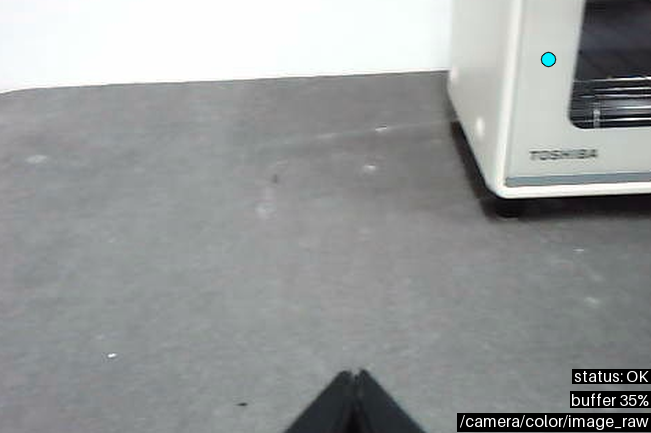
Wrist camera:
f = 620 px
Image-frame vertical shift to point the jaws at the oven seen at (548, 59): Up
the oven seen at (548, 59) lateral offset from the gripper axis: 10.9 cm to the right
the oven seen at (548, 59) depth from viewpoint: 35.2 cm
